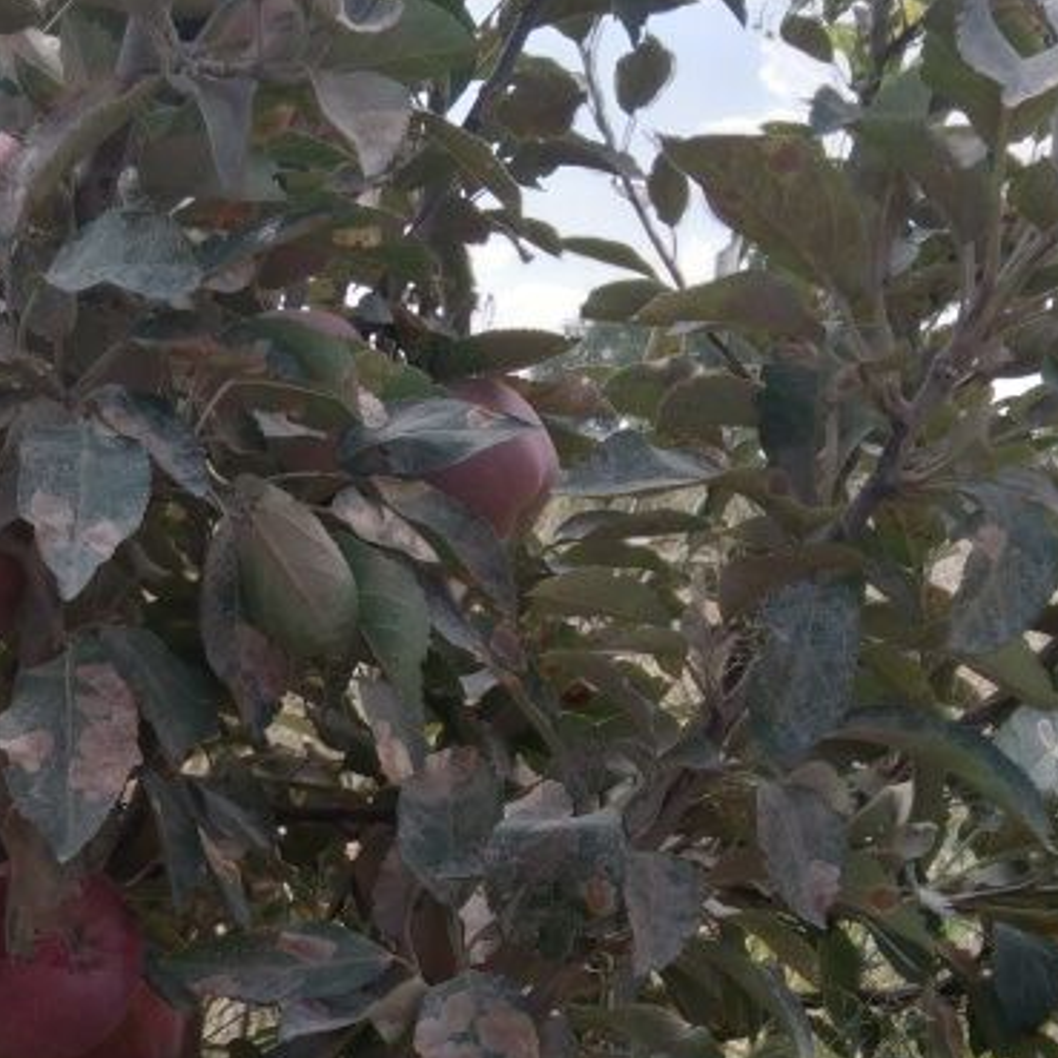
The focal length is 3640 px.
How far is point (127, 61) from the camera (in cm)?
120.9
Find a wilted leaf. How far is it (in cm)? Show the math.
Pixel: (288, 967)
Edges: (167, 970), (397, 964)
Apparent size = √((397 - 167)² + (970 - 964)²) = 230 px
True size ≈ 8.0 cm
Distance from the camera = focal length · true size / apparent size = 3640 · 8.0 / 230 = 126.6 cm
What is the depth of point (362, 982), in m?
1.264
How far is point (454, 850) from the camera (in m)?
1.246
